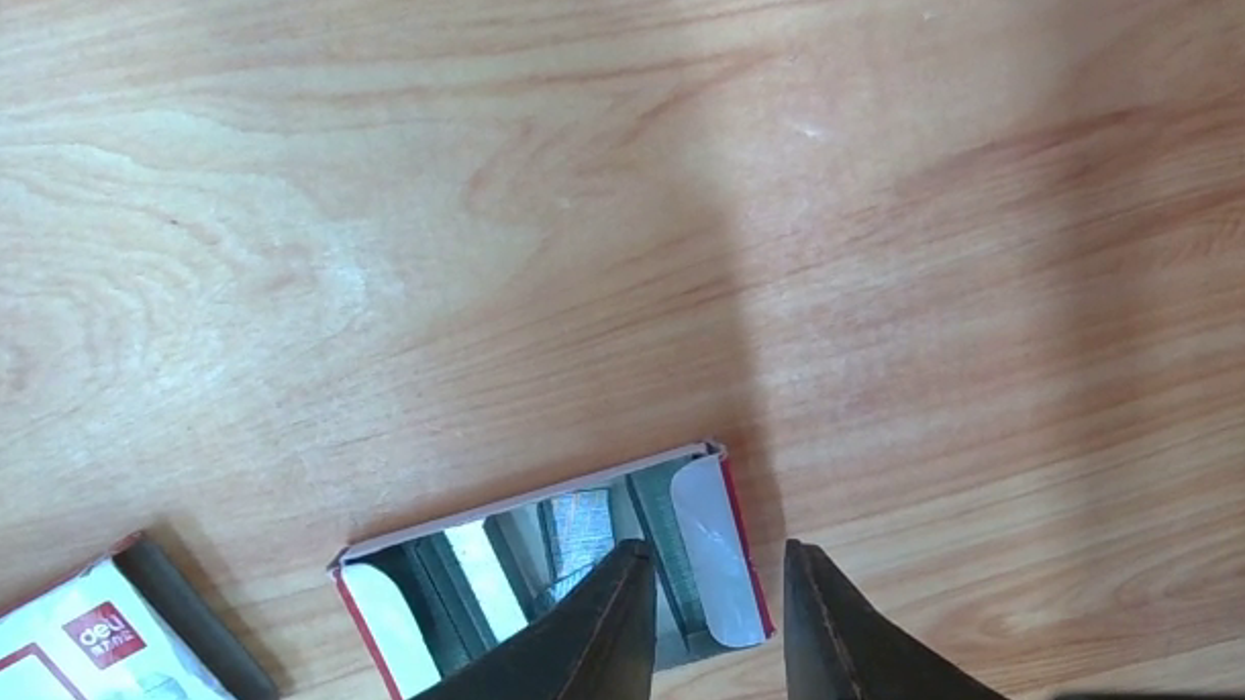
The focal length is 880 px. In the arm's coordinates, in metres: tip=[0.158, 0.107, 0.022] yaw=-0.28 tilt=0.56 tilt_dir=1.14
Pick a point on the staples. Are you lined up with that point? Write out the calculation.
Staples: pixel (580, 525)
Going straight down, the gripper lands at: (685, 556)
Gap right in the picture ≈ -0.019 m
Gap up in the picture ≈ 0.004 m
Picture right, in the arm's axes = (cos(yaw), sin(yaw)) = (cos(-0.28), sin(-0.28)) = (0.961, -0.276)
Picture up, in the arm's axes = (-sin(yaw), cos(yaw)) = (0.276, 0.961)
Move = gap right × picture right + gap up × picture up = -0.019 × (0.961, -0.276) + 0.004 × (0.276, 0.961) = (-0.017, 0.009) m
Goal = tip + move = (0.158, 0.107) + (-0.017, 0.009) = (0.141, 0.116) m
Distance to move = √((-0.017)² + 0.009²) = 0.019 m
Lined up (within 0.02 m)? 0.019 < 0.02, so yes
